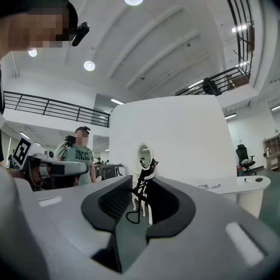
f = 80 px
Find the distance between the surface at [100, 86] and the camera. Roughly 13.1 feet from the viewpoint.
Tell me the distance from the viewpoint to the surface at [190, 151]. Looks like 4.0 feet.
what depth is the surface at [88, 141] at That's 10.1 feet.
what's the real distance the surface at [168, 155] to the surface at [212, 116] It's about 3.3 feet.
Give an estimate of the distance between the surface at [100, 86] and the surface at [88, 141]. I get 10.9 feet.
Distance of the surface at [168, 155] from the lens? The depth is 5.0 feet.
What's the distance to the surface at [114, 112] from the camera position? Depth: 12.1 feet.
Distance of the surface at [212, 116] from camera < 1.7 feet? Write 1 for yes and 0 for no. 0
